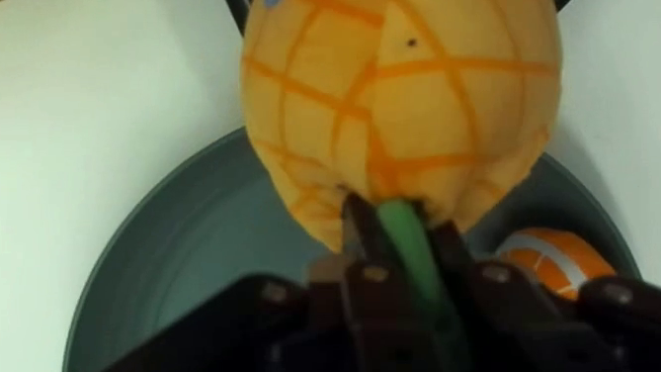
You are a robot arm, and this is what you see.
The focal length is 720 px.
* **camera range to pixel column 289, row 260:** 32.1 cm
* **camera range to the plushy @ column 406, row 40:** 14.5 cm
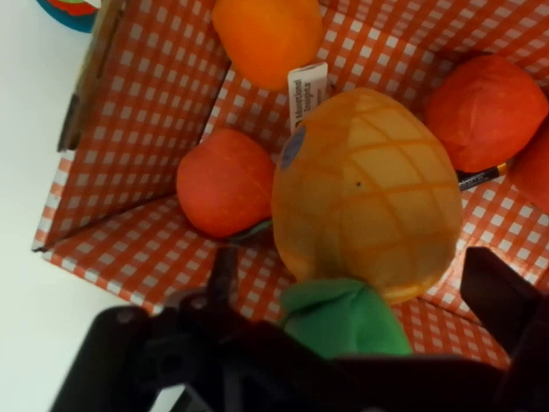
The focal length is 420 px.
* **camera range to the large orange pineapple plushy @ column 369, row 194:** 14.9 cm
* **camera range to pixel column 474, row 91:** 18.5 cm
